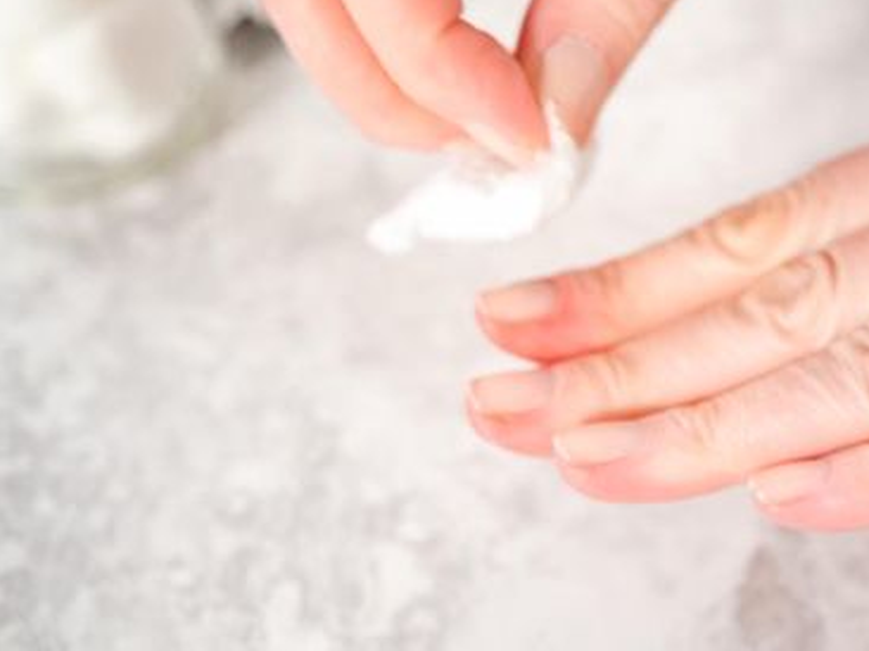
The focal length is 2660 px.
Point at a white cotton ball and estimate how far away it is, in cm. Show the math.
Pixel: (485, 198)
Opposite edges: (371, 241), (585, 160)
Apparent size = √((585 - 371)² + (241 - 160)²) = 229 px
True size ≈ 4.0 cm
Distance = focal length · true size / apparent size = 2660 · 4.0 / 229 = 46.5 cm
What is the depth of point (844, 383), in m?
0.447
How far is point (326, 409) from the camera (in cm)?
49.2
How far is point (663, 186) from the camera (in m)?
0.532
